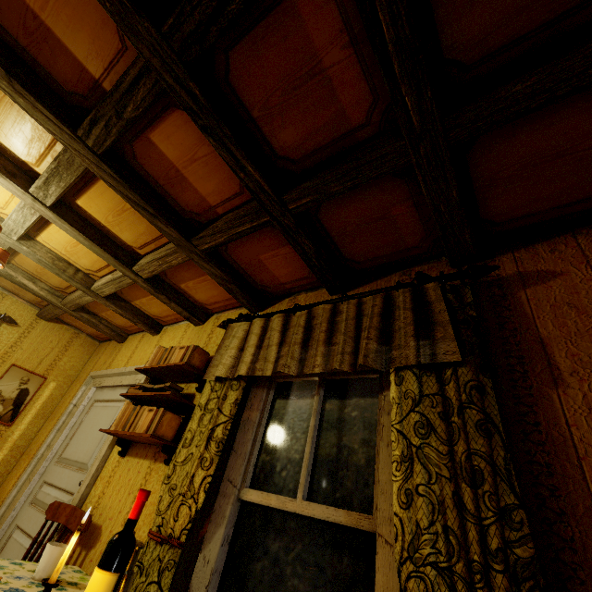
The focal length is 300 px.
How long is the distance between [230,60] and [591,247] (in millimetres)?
1931

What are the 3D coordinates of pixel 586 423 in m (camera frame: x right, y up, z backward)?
(1.07, -0.47, -1.09)

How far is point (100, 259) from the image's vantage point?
2820 millimetres

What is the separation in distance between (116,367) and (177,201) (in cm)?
270

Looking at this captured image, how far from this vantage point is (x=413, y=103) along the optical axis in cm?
120

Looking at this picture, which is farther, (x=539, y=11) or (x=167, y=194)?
(x=167, y=194)

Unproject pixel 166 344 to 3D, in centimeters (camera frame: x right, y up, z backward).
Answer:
(-145, -55, -333)

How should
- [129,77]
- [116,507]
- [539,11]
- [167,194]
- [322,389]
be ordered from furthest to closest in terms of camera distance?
[116,507]
[167,194]
[322,389]
[129,77]
[539,11]

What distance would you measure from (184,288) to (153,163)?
131cm

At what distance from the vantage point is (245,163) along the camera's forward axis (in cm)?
157

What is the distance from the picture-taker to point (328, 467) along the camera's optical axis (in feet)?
5.14

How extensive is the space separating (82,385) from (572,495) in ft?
15.3

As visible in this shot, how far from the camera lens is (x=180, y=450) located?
192cm

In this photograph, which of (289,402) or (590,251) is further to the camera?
(289,402)

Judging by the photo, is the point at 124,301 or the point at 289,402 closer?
the point at 289,402

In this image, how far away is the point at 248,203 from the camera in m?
1.93

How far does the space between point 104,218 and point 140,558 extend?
228 cm

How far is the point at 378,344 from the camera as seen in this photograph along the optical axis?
60.9 inches

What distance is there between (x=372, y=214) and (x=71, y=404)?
418 centimetres

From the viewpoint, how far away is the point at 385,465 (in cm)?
136

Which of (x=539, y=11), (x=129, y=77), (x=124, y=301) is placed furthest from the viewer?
(x=124, y=301)

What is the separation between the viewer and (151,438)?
2.08m

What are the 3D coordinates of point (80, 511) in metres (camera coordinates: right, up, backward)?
(-1.58, -1.58, -2.16)
